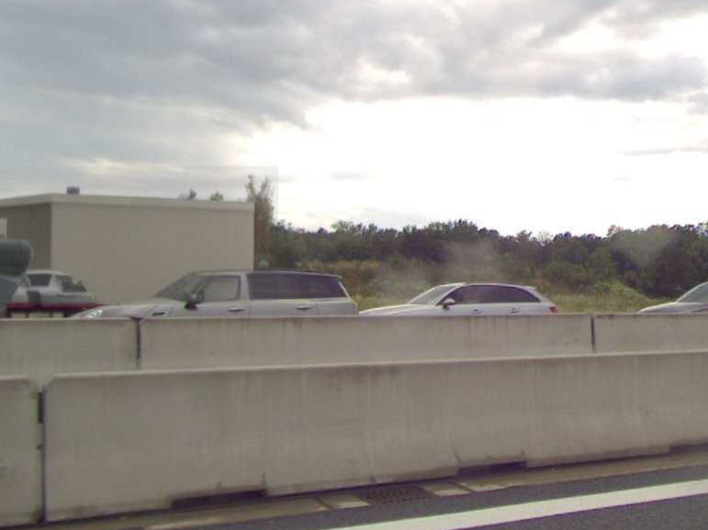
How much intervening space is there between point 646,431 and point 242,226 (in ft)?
60.6

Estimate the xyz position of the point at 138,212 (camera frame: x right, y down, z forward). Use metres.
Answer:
(-5.26, -1.26, 23.87)

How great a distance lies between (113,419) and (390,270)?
56.2m

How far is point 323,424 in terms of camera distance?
638cm

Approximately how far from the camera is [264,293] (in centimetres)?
1308

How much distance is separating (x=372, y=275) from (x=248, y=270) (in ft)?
119

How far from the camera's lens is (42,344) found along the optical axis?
9999 millimetres

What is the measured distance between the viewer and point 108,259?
23.6 metres

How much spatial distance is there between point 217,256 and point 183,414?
18661 millimetres

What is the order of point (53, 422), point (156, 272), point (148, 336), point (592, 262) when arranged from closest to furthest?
point (53, 422) < point (148, 336) < point (156, 272) < point (592, 262)

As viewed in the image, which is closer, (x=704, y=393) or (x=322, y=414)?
(x=322, y=414)

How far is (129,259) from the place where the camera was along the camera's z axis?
23761 millimetres

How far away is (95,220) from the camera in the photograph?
23518mm

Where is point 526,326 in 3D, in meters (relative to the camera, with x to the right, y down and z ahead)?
(2.35, 0.81, 12.07)

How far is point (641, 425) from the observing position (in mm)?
7265

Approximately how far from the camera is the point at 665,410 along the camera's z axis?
744 centimetres

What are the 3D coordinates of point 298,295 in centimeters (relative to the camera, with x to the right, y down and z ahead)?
(-75, 42, 1336)

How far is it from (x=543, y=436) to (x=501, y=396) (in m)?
0.46

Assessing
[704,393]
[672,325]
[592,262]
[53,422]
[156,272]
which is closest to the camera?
[53,422]

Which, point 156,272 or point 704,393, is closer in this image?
point 704,393

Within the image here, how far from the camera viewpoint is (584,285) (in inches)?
2610

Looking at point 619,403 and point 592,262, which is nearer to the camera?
point 619,403

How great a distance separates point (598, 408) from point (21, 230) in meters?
14.5
